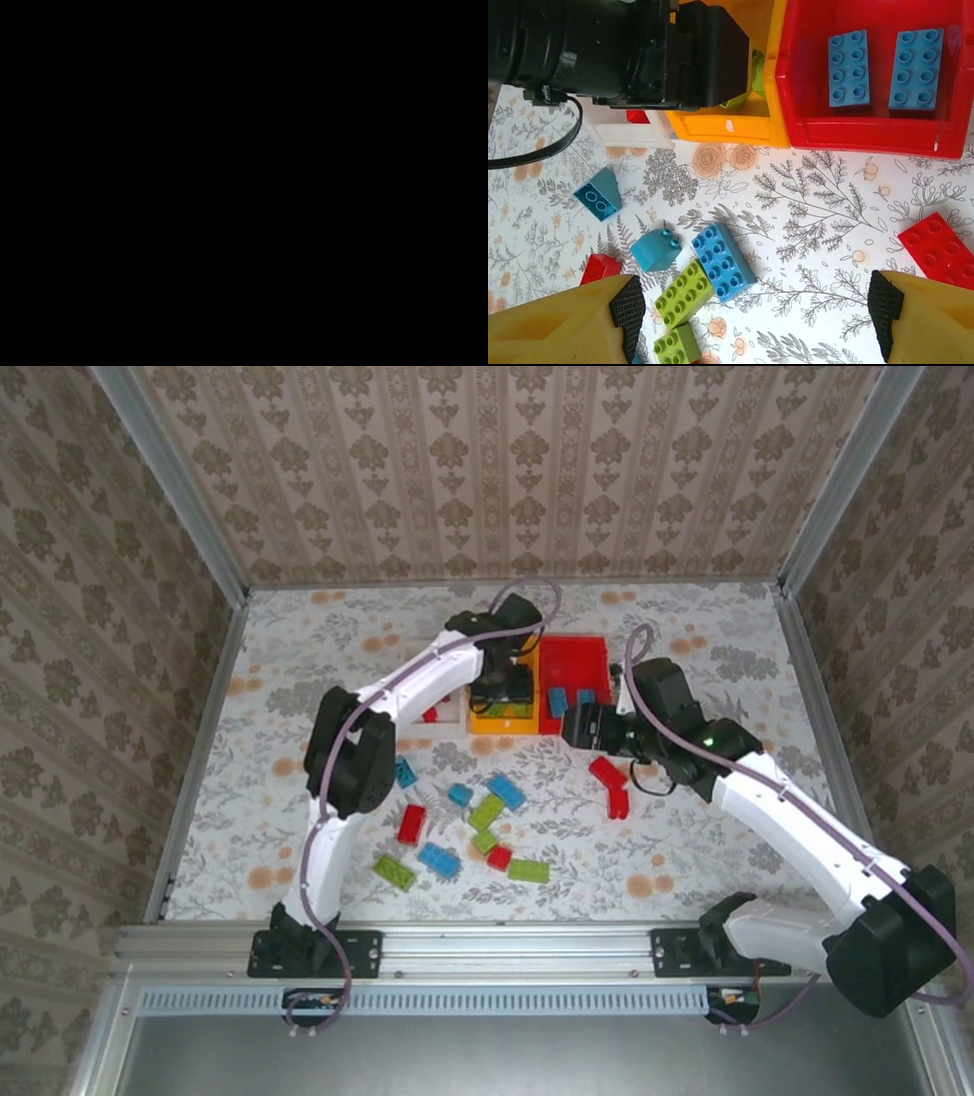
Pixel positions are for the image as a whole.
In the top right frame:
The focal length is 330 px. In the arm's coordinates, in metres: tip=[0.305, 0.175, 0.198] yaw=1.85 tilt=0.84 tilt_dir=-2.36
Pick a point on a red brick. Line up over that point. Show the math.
Red brick: at (950, 255)
Spot straight below the gripper: (867, 265)
Gap right in the picture ≈ 0.056 m
Gap up in the picture ≈ 0.006 m
Picture right, in the arm's axes = (cos(yaw), sin(yaw)) = (cos(1.85), sin(1.85)) = (-0.276, 0.961)
Picture up, in the arm's axes = (-sin(yaw), cos(yaw)) = (-0.961, -0.276)
Move = gap right × picture right + gap up × picture up = 0.056 × (-0.276, 0.961) + 0.006 × (-0.961, -0.276) = (-0.021, 0.052) m
Target = tip + move = (0.305, 0.175) + (-0.021, 0.052) = (0.284, 0.227) m
Distance to move = √((-0.021)² + 0.052²) = 0.056 m
Lined up to begin with (within 0.02 m)? 0.056 ≥ 0.02, so no
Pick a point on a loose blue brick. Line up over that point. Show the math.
Loose blue brick: at (722, 261)
Spot straight below the gripper: (867, 265)
Gap right in the picture ≈ -0.117 m
Gap up in the picture ≈ 0.003 m
Picture right, in the arm's axes = (cos(yaw), sin(yaw)) = (cos(1.85), sin(1.85)) = (-0.276, 0.961)
Picture up, in the arm's axes = (-sin(yaw), cos(yaw)) = (-0.961, -0.276)
Move = gap right × picture right + gap up × picture up = -0.117 × (-0.276, 0.961) + 0.003 × (-0.961, -0.276) = (0.029, -0.113) m
Target = tip + move = (0.305, 0.175) + (0.029, -0.113) = (0.334, 0.062) m
Distance to move = √(0.029² + (-0.113)²) = 0.117 m
Lined up to begin with (within 0.02 m)? 0.117 ≥ 0.02, so no
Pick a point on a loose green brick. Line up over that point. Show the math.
Loose green brick: at (682, 293)
Spot straight below the gripper: (867, 265)
Gap right in the picture ≈ -0.162 m
Gap up in the picture ≈ -0.024 m
Picture right, in the arm's axes = (cos(yaw), sin(yaw)) = (cos(1.85), sin(1.85)) = (-0.276, 0.961)
Picture up, in the arm's axes = (-sin(yaw), cos(yaw)) = (-0.961, -0.276)
Move = gap right × picture right + gap up × picture up = -0.162 × (-0.276, 0.961) + (-0.024) × (-0.961, -0.276) = (0.068, -0.149) m
Target = tip + move = (0.305, 0.175) + (0.068, -0.149) = (0.373, 0.026) m
Distance to move = √(0.068² + (-0.149)²) = 0.164 m
Lined up to begin with (within 0.02 m)? 0.164 ≥ 0.02, so no
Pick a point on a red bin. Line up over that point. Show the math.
Red bin: at (875, 138)
Spot straight below the gripper: (867, 265)
Gap right in the picture ≈ 0.021 m
Gap up in the picture ≈ 0.087 m
Picture right, in the arm's axes = (cos(yaw), sin(yaw)) = (cos(1.85), sin(1.85)) = (-0.276, 0.961)
Picture up, in the arm's axes = (-sin(yaw), cos(yaw)) = (-0.961, -0.276)
Move = gap right × picture right + gap up × picture up = 0.021 × (-0.276, 0.961) + 0.087 × (-0.961, -0.276) = (-0.089, -0.004) m
Target = tip + move = (0.305, 0.175) + (-0.089, -0.004) = (0.216, 0.171) m
Distance to move = √((-0.089)² + (-0.004)²) = 0.089 m
Lined up to begin with (within 0.02 m)? 0.089 ≥ 0.02, so no
